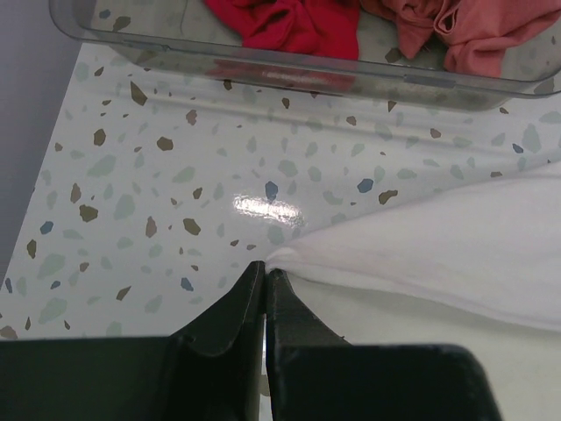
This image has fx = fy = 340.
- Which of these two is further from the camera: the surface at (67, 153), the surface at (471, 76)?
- The surface at (67, 153).
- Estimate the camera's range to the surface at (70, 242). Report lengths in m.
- 0.35 m.
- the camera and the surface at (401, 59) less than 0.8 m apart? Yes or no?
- Yes.
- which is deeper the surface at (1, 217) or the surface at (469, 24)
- The surface at (1, 217).
